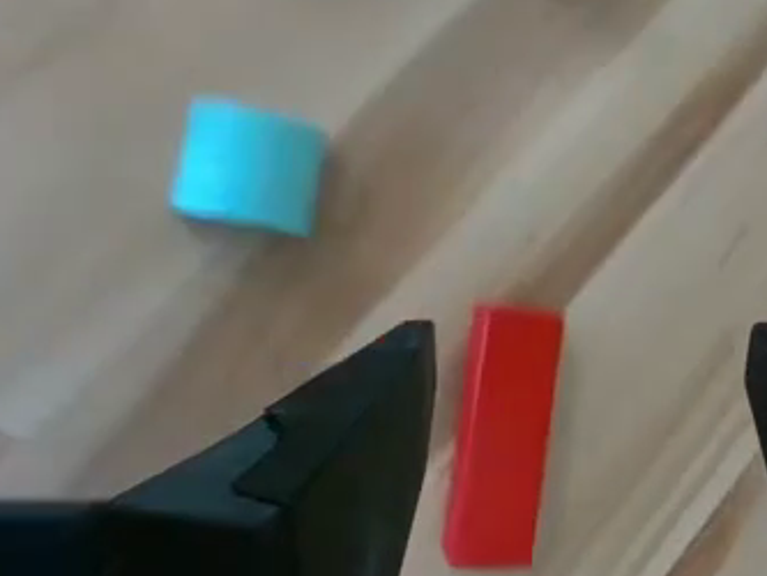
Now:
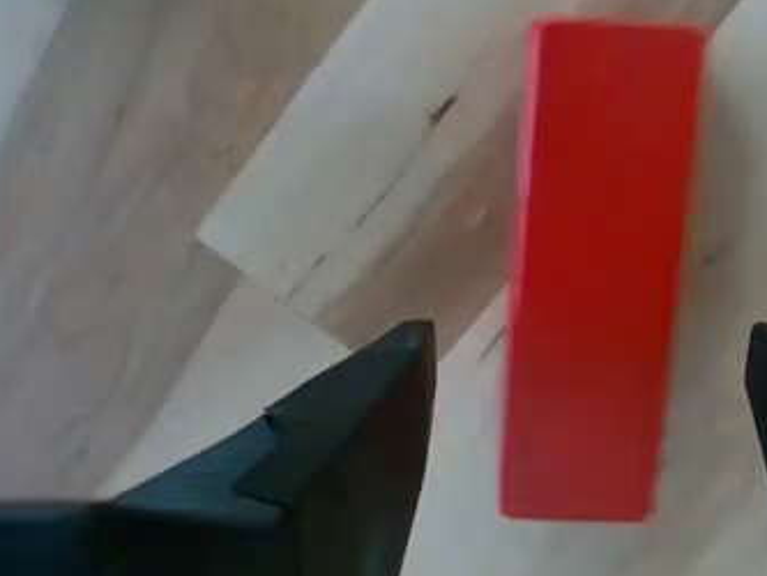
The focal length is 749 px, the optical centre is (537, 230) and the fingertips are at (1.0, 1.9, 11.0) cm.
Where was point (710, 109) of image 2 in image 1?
[562, 351]
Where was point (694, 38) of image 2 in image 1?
[561, 320]
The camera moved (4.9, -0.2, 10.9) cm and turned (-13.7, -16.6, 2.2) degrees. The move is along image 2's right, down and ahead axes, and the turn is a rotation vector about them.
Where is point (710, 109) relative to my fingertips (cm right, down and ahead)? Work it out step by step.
In image 1: (562, 351)
Lens distortion: small
Without the rotation = (562, 351) rotated by (13.7, 16.6, -2.2) degrees = (789, 166)
Disparity in x = 789 - 710 = 79 px
Pixels from centre = 789 - 537 = 252 px
Depth = (focal length · move right - pixels from centre · move ahead) / disparity = (749 · 4.9 - 252 · 10.9) / 79 = (3670.1 - 2746.8) / 79 = 923.3 / 79 = 11.7 cm
Right of the camera = (x - centre x) · depth / focal length = (710 - 537) · 11.7 / 749 = 2.7 cm
Down from the camera = (y - centre y) · depth / focal length = (109 - 230) · 11.7 / 749 = -1.9 cm
From the fingertips = (right, down, depth) - fingertips = (2.7, -1.9, 11.7) - (1.0, 1.9, 11.0) = (1.7, -3.8, 0.7) cm
Between the fingers? no
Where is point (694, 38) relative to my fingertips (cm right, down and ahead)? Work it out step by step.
In image 1: (561, 320)
Lens distortion: small
Without the rotation = (561, 320) rotated by (13.7, 16.6, -2.2) degrees = (788, 133)
Disparity in y = 133 - 38 = 95 px
Pixels from centre = 133 - 230 = -97 px
Depth = (focal length · move down - pixels from centre · move ahead) / disparity = (749 · (-0.2) - (-97) · 10.9) / 95 = (-149.8 - (-1057.3)) / 95 = 907.5 / 95 = 9.6 cm
Right of the camera = (x - centre x) · depth / focal length = (694 - 537) · 9.6 / 749 = 2.0 cm
Down from the camera = (y - centre y) · depth / focal length = (38 - 230) · 9.6 / 749 = -2.5 cm
From the fingertips = (right, down, depth) - fingertips = (2.0, -2.5, 9.6) - (1.0, 1.9, 11.0) = (1.0, -4.4, -1.4) cm
Between the fingers? no
